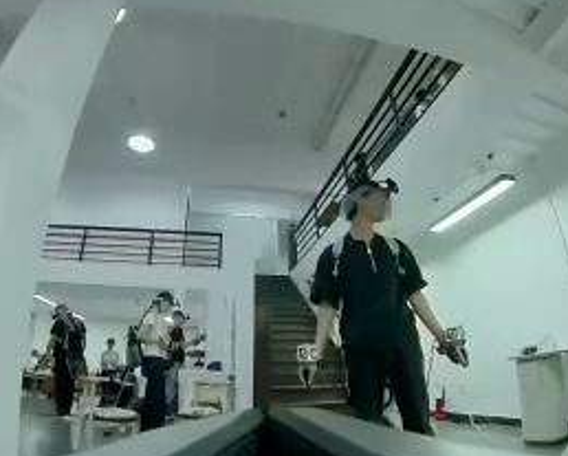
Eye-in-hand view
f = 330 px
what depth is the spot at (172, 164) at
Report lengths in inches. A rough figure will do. Roughly 247 inches.
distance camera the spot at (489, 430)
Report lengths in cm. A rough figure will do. Roughly 277 centimeters.
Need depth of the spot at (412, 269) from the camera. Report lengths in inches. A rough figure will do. Roughly 71 inches.
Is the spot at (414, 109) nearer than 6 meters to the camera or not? Yes.
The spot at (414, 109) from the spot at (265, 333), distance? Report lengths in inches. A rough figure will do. Roughly 100 inches.
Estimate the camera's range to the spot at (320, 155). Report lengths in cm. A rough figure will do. Roughly 687 centimeters.
